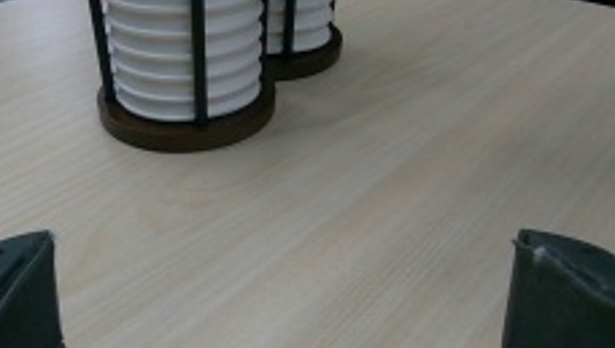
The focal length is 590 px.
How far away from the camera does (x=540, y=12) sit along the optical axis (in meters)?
0.456

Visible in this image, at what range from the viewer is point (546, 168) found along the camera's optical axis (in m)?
0.291

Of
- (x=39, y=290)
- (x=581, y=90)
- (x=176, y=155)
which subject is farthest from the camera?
(x=581, y=90)

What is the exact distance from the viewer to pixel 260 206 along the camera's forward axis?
0.257 m

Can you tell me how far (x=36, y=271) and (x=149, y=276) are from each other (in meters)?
0.143

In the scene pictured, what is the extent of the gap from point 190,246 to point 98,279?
0.039 meters

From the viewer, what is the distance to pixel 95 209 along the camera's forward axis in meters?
0.249

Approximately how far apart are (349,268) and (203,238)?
0.060m

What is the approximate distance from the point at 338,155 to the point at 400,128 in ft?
0.139

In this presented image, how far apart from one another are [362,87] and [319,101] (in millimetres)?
31

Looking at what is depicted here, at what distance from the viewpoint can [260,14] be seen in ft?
0.957

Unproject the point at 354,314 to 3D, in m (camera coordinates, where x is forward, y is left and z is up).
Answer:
(0.211, -0.016, -0.051)

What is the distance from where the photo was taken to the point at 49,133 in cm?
29.5

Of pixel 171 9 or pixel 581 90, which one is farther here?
pixel 581 90

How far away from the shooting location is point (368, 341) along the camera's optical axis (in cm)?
20.2

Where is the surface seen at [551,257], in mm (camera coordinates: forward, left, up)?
(90, -36, -13)

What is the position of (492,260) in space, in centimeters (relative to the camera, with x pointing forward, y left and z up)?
(23.8, -7.2, -3.4)

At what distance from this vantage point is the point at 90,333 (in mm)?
195

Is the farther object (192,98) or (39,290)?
(192,98)

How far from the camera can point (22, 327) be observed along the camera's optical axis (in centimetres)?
7.4

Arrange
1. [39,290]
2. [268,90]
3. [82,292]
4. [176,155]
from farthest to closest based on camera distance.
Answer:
[268,90], [176,155], [82,292], [39,290]

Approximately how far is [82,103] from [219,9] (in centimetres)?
10.7

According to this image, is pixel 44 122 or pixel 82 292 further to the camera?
pixel 44 122
